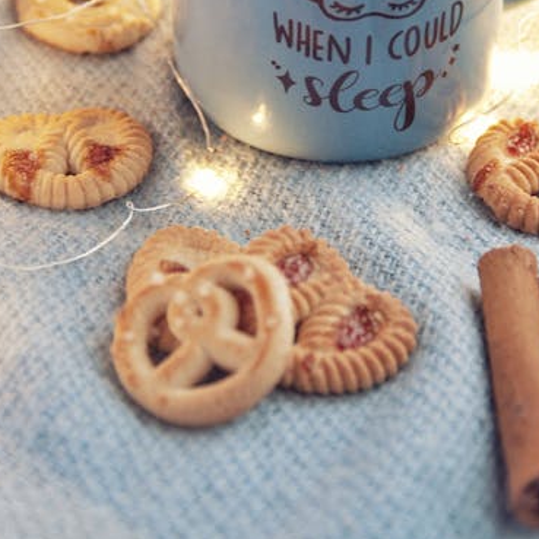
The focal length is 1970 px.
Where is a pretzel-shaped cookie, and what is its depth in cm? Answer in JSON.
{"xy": [206, 341], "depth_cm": 42.6}
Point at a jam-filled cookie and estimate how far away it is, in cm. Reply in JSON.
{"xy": [351, 342], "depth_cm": 43.9}
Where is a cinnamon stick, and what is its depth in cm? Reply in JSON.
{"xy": [532, 386], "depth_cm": 42.4}
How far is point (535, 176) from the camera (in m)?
0.488
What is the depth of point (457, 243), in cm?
47.6
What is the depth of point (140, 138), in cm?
49.6
